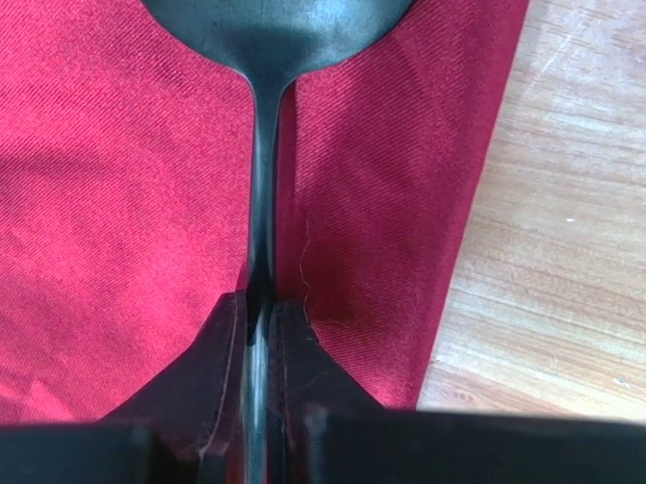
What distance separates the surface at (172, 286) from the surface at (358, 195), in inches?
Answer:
2.2
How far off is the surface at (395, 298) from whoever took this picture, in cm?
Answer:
14.3
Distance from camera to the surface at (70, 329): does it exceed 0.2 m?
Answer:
No.
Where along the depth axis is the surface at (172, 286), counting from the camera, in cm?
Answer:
15.6
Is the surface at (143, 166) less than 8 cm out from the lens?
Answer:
No.
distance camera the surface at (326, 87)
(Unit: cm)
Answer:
11.9
